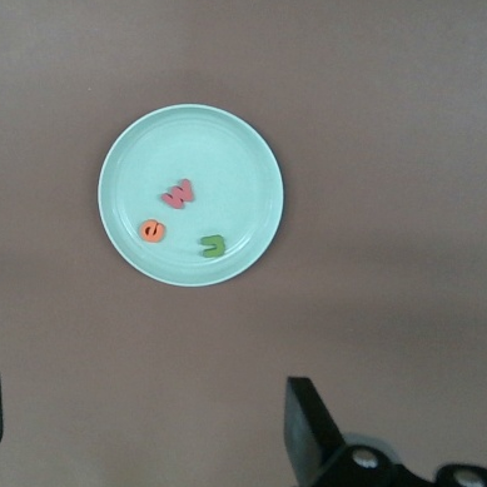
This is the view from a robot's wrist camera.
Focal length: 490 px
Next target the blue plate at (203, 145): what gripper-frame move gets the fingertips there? About 0.040 m right, 0.088 m up and 0.378 m forward.
